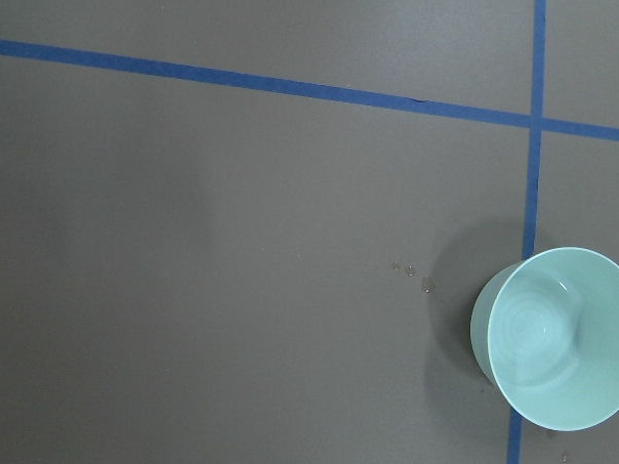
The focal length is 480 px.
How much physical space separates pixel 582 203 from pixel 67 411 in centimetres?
39.8

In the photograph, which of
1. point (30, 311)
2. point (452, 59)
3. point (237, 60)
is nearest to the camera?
point (30, 311)

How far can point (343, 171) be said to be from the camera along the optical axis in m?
0.339

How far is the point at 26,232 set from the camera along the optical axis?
30.6cm

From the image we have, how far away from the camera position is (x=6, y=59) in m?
0.310

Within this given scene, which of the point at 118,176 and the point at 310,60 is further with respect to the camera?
the point at 310,60

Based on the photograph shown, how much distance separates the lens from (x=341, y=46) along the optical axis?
344mm

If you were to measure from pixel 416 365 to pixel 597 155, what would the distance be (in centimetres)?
21.9

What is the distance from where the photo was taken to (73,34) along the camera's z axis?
31.7cm

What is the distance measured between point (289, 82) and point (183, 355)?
0.202m

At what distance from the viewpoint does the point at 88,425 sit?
0.305 metres

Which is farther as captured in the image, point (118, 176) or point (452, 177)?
point (452, 177)

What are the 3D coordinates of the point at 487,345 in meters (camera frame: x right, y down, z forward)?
(0.114, 0.073, 0.304)

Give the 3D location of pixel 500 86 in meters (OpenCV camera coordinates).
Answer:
(0.145, -0.111, 0.362)

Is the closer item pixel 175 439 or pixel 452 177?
pixel 175 439

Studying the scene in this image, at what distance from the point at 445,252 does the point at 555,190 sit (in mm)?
103

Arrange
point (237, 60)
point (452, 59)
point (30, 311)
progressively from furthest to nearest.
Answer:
point (452, 59)
point (237, 60)
point (30, 311)

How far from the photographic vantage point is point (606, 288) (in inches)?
13.19

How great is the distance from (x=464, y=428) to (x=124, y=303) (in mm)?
255

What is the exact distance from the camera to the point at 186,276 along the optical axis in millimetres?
319

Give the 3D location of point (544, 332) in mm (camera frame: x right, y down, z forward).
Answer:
(176, 75, 354)

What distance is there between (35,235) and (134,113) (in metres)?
0.102

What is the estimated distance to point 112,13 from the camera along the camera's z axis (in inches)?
12.65
